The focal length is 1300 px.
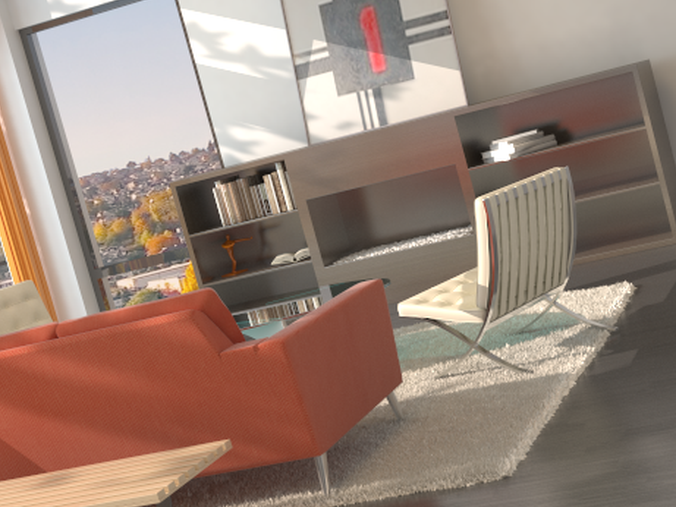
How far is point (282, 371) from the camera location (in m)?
4.54

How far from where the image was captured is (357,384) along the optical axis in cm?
500

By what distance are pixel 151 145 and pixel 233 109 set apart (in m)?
0.80

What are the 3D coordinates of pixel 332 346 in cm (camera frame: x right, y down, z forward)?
(-2, 34, 484)

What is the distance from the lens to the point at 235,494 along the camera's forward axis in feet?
16.5

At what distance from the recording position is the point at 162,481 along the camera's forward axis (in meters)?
4.20

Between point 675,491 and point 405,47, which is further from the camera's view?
point 405,47

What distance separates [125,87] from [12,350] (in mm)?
5510

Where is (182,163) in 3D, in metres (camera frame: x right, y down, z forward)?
(-1.17, -0.69, 10.07)

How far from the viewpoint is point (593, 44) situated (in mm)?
8661

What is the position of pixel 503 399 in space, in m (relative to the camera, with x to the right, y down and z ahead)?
(0.67, 0.59, 5.24)

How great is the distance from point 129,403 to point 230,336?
44cm

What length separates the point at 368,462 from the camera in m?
4.92

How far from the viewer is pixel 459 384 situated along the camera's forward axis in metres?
5.74

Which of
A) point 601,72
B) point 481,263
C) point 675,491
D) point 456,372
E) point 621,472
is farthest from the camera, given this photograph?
point 601,72

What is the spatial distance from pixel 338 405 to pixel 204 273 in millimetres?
4684

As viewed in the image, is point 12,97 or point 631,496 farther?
point 12,97

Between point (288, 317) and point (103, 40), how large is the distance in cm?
458

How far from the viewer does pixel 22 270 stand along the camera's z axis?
10296mm

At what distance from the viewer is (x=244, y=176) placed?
965 centimetres

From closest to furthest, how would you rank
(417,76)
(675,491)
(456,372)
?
1. (675,491)
2. (456,372)
3. (417,76)

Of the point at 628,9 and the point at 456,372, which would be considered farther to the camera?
the point at 628,9

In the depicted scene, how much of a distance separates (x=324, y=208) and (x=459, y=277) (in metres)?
2.71
